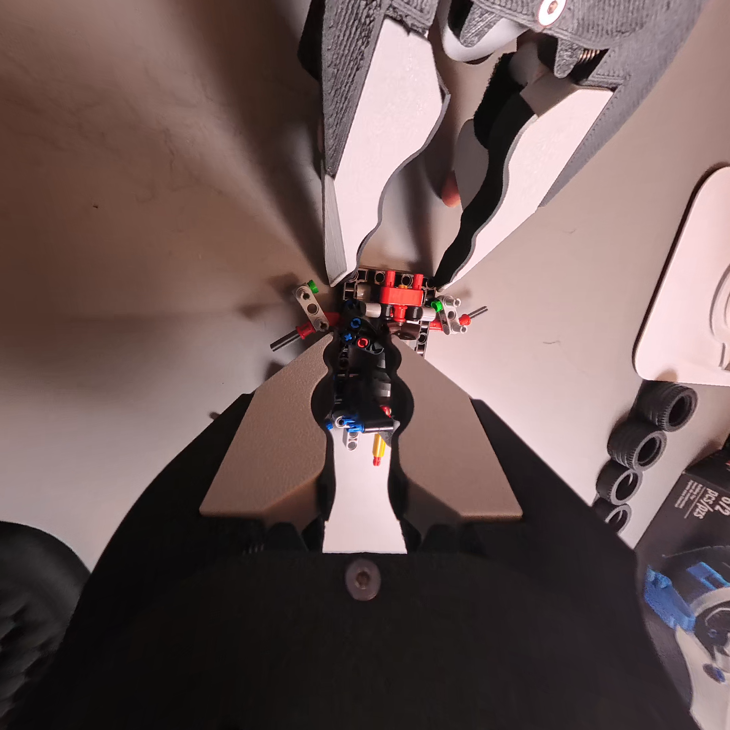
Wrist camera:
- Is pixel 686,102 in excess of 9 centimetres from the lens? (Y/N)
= Y.
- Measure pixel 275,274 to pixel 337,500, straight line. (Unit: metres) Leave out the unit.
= 0.151
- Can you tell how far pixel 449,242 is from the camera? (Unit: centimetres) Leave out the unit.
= 18.2
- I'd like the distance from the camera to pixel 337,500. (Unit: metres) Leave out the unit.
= 0.209
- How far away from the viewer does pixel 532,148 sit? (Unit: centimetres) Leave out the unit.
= 10.6
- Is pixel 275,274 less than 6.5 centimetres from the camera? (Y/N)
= N.
